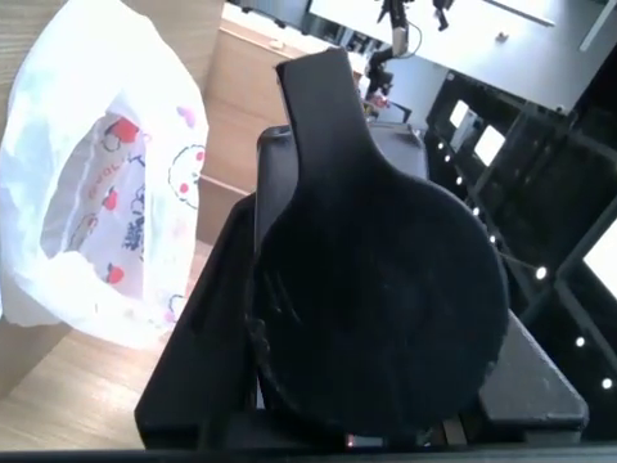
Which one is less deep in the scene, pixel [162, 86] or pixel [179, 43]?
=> Pixel [162, 86] sits closer.
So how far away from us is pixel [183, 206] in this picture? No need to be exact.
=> It's roughly 19 inches from the lens.
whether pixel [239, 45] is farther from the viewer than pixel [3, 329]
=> Yes.
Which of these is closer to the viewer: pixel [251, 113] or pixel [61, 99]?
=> Pixel [61, 99], by the look of it.
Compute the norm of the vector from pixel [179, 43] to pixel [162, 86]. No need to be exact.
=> About 8 inches apart.
